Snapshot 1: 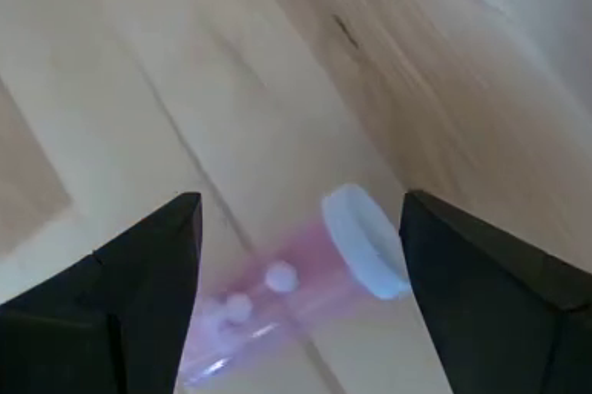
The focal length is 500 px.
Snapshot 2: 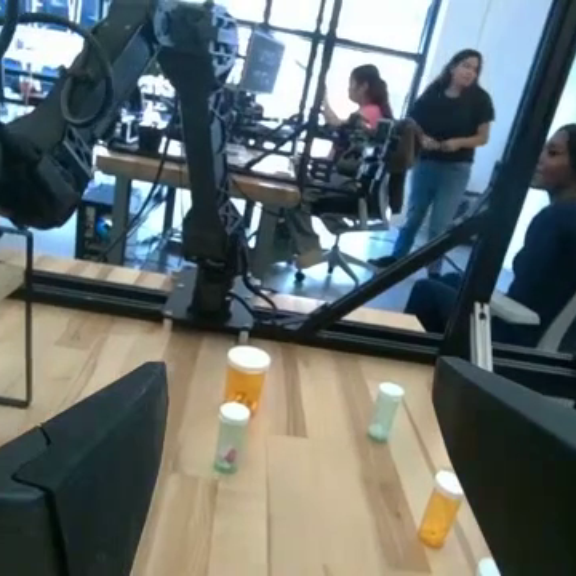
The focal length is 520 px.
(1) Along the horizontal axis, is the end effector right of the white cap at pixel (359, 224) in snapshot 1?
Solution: No
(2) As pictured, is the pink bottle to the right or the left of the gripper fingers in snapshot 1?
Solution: right
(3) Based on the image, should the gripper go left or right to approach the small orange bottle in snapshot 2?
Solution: right
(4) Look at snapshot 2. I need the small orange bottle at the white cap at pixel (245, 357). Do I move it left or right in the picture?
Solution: left
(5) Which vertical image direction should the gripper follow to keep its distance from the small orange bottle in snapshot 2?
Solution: up
